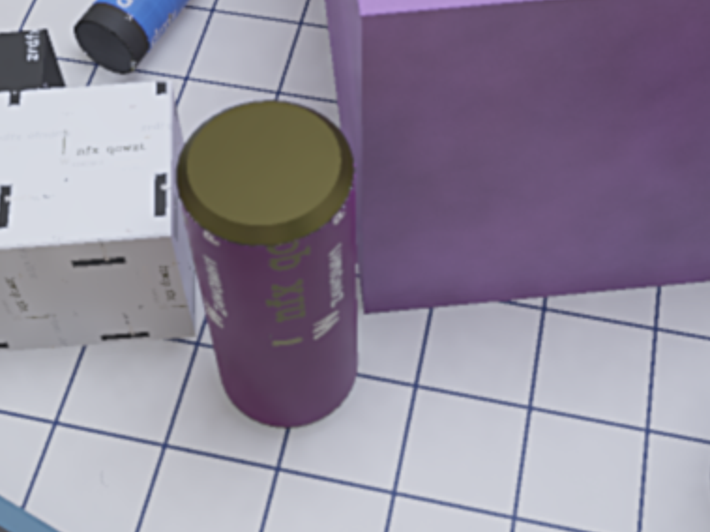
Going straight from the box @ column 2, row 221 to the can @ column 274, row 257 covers 11.9cm.
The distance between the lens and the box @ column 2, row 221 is 40.8cm.
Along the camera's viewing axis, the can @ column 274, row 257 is 34.2cm out.
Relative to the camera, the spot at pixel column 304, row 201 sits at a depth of 33.9cm.
